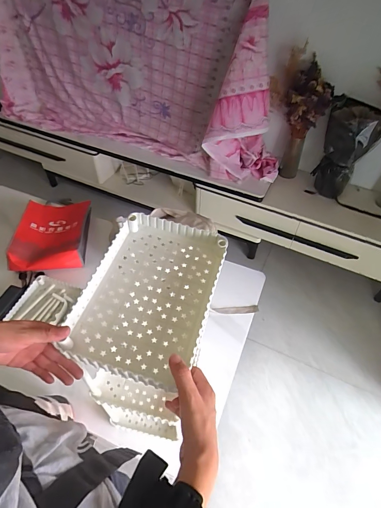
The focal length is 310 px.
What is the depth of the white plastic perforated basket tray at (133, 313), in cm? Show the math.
Edges: (169, 220), (119, 375)
Real span ≈ 27.1 cm
Span in pixels = √((169 − 119)² + (375 − 220)²) = 163 px
Depth = focal length × real span ÷ span in pixels = 310 × 27.1 ÷ 163 = 51.5 cm
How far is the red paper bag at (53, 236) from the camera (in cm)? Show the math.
Edges: (10, 240), (87, 240)
Real span ≈ 30.2 cm
Span in pixels = 87 − 10 = 77 px
Depth = focal length × real span ÷ span in pixels = 310 × 30.2 ÷ 77 = 121.6 cm
